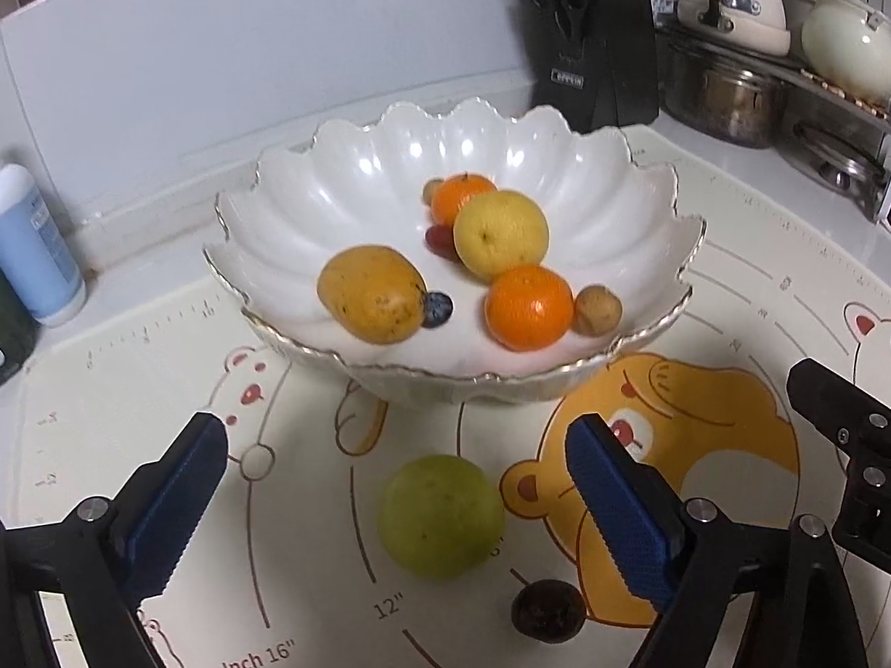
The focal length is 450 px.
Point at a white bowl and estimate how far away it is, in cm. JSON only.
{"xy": [619, 178], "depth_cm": 27.8}
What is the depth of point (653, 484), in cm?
7.3
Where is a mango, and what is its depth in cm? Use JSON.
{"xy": [372, 294], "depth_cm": 21.9}
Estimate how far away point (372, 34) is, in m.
0.37
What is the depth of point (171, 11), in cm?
27.3
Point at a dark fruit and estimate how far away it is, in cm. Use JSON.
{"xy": [547, 609], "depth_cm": 12.0}
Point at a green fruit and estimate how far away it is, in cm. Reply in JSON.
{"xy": [441, 516], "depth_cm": 13.7}
